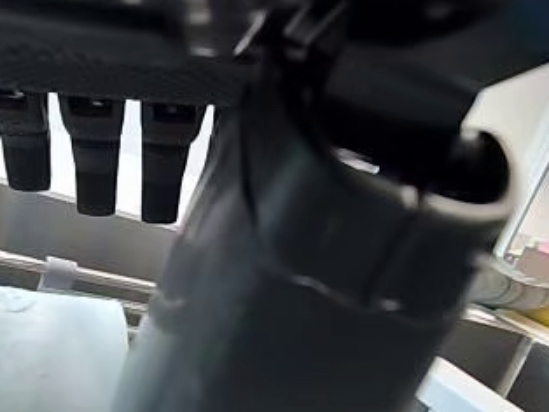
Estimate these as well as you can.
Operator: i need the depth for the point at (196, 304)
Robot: About 59 mm
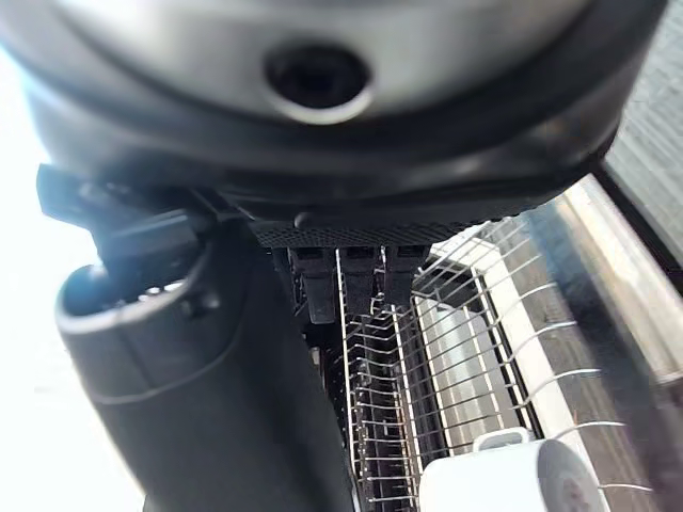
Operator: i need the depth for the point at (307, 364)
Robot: About 72 mm
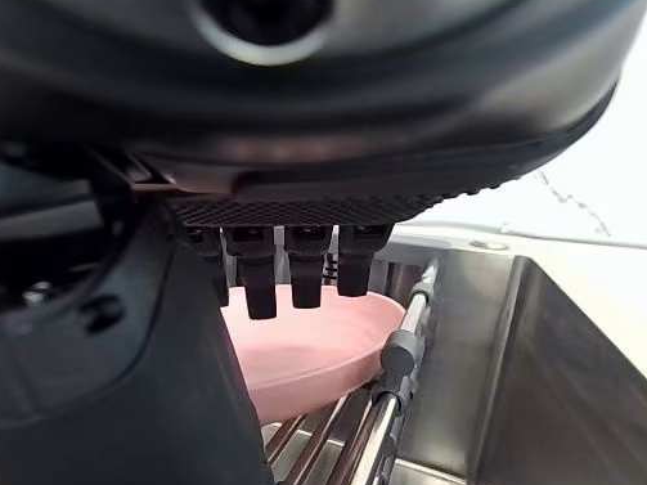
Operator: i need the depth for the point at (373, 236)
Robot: About 126 mm
